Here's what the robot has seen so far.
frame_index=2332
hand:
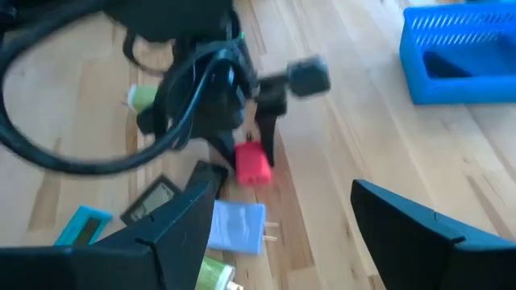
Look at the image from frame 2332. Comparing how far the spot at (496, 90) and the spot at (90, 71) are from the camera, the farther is the spot at (90, 71).
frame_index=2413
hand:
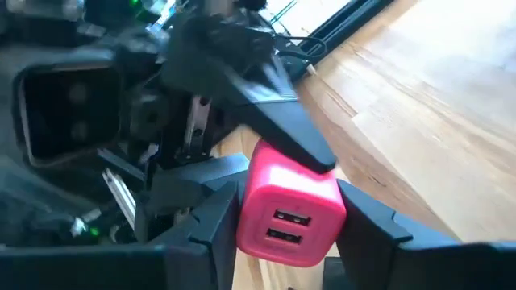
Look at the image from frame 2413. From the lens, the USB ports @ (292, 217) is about 8.5 cm away.
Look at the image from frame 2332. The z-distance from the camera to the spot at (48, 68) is 39.4 cm.
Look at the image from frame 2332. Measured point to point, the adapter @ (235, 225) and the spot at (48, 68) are 38.5 cm apart.
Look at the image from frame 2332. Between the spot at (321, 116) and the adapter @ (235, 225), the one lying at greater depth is the spot at (321, 116).
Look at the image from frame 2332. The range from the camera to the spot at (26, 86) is 38.2 cm.
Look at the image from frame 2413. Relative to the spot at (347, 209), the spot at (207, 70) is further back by 2.2 cm.
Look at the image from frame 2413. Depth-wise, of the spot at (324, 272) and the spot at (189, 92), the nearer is the spot at (189, 92).
